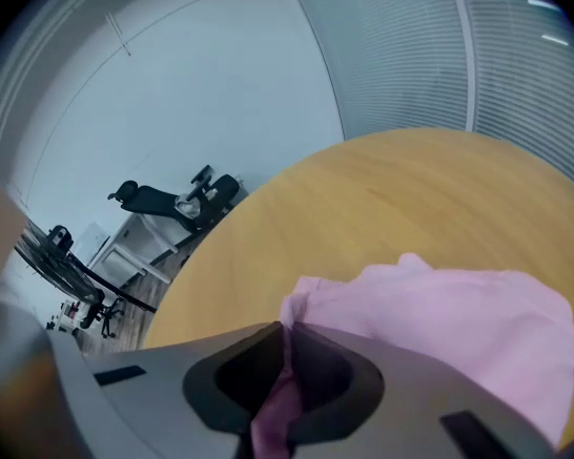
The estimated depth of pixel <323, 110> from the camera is 124.9 centimetres.
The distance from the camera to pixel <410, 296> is 9.9 centimetres.
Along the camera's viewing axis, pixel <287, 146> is 144.6 centimetres out.
